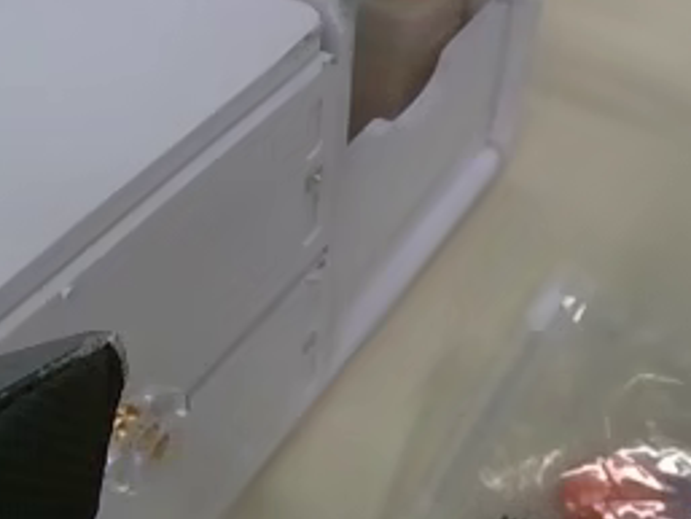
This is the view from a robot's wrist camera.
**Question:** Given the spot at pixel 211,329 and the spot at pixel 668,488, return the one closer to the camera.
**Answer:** spot at pixel 211,329

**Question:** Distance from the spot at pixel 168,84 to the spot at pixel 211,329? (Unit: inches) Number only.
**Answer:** 1.8

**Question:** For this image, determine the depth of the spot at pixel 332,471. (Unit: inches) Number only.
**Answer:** 11.0

